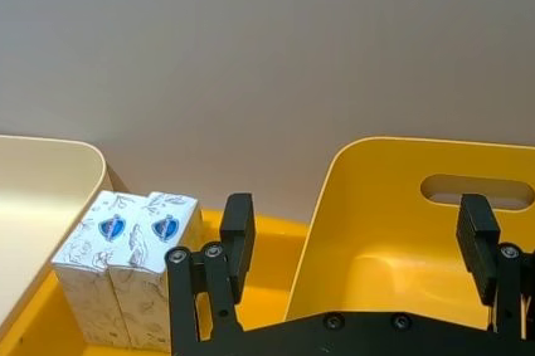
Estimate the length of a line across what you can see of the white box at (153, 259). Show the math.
True size ≈ 10.3 cm
Endpoints: (129, 337), (173, 195)
Apparent size = √((173 − 129)² + (337 − 195)²) = 149 px
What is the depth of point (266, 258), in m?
0.363
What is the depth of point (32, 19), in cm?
35.5
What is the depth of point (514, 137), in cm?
33.1
